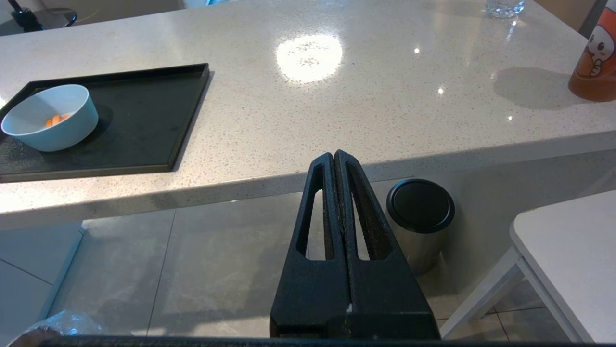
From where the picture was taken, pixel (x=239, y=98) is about 49.5 centimeters away.
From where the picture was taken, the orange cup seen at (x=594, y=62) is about 38.6 centimeters away.
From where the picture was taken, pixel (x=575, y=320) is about 35.5 centimeters away.
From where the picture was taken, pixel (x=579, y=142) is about 38.4 centimeters away.
